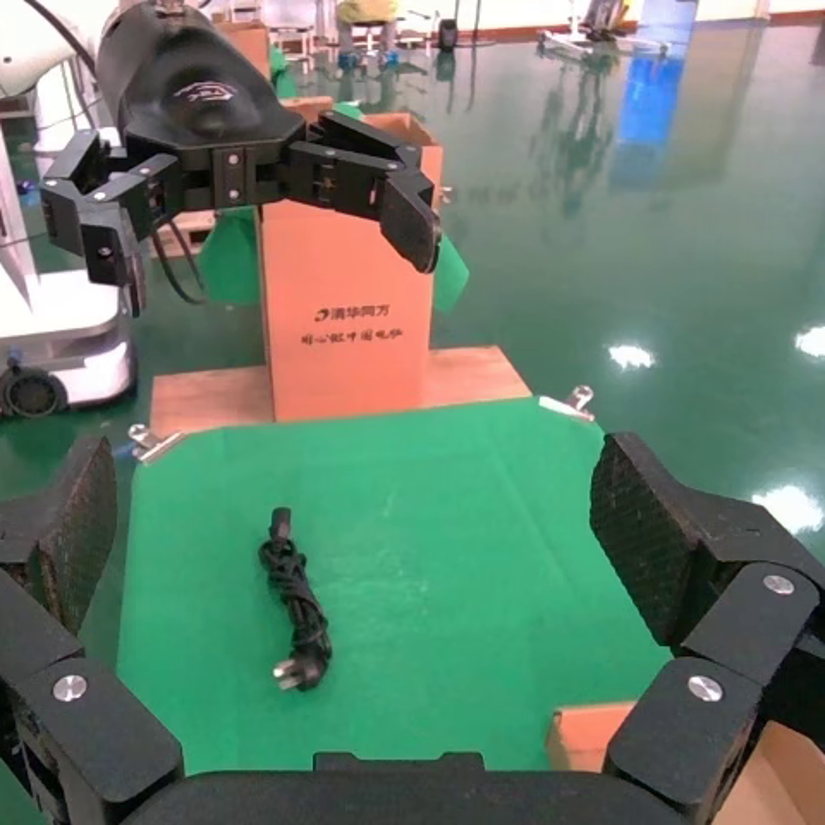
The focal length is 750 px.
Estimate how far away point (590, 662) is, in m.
0.67
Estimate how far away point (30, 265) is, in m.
2.26
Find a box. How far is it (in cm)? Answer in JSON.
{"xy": [344, 293], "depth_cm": 181.8}
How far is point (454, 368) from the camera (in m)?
2.23
